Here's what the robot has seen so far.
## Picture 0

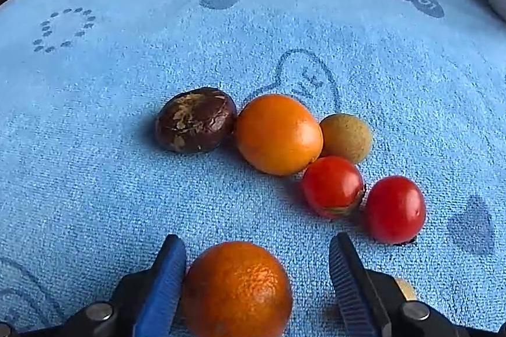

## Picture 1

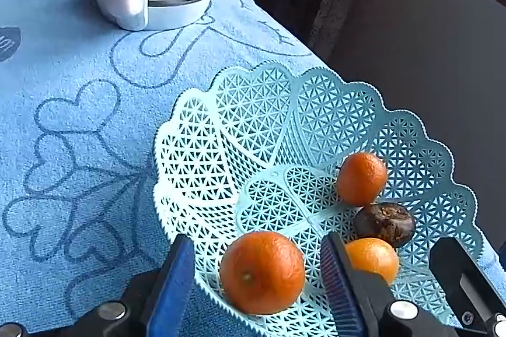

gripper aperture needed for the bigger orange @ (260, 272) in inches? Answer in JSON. {"value_in": 1.4}
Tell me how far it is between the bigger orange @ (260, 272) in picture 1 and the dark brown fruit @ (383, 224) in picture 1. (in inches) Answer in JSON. {"value_in": 4.5}
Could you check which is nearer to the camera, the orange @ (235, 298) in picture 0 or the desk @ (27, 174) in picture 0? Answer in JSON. {"value": "orange"}
